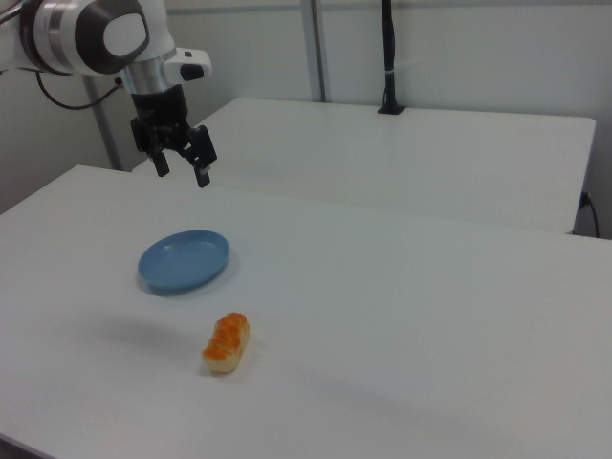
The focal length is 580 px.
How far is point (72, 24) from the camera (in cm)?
69.8
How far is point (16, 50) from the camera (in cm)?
74.3
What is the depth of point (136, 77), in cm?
81.9
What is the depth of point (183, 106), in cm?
87.9
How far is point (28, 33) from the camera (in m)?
0.732
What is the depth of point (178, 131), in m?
0.886
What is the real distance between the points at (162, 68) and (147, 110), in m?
0.070
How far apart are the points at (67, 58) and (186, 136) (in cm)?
22.5
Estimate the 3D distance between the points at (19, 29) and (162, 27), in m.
0.180
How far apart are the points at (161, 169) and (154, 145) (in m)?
0.059
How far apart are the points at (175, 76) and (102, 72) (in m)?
0.122
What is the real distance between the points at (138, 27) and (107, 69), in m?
0.068
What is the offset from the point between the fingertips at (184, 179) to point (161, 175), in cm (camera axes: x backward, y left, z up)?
-1.4, 4.2, 0.8
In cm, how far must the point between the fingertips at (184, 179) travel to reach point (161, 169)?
4.6
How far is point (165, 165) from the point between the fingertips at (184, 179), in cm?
4.6
